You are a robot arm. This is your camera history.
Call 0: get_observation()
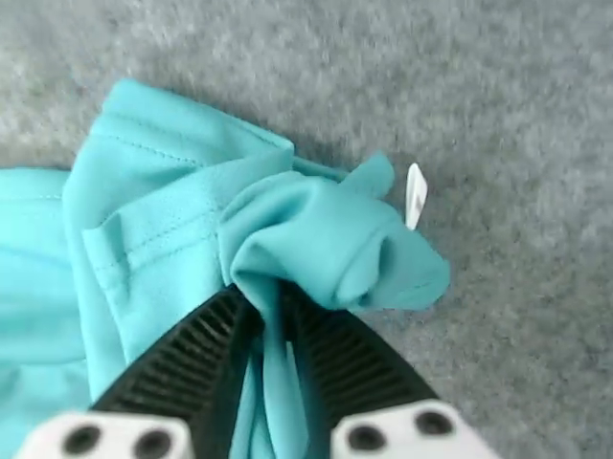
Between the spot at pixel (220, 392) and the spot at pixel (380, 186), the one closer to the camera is the spot at pixel (220, 392).
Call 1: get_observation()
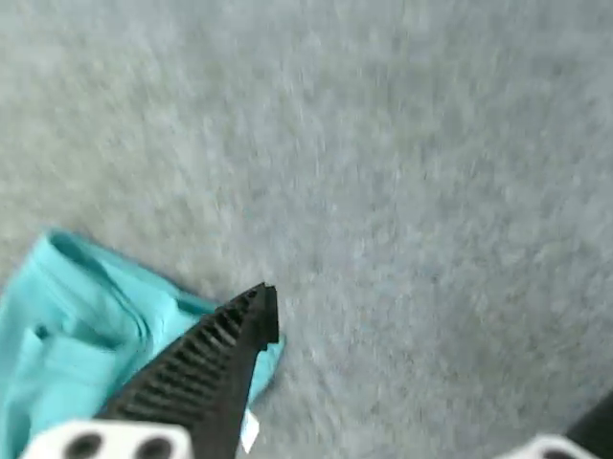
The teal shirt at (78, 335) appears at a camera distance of 22.0 cm.
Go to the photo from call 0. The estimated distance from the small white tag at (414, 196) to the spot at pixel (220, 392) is 8.6 cm.
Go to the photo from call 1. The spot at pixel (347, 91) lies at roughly 21.3 cm from the camera.
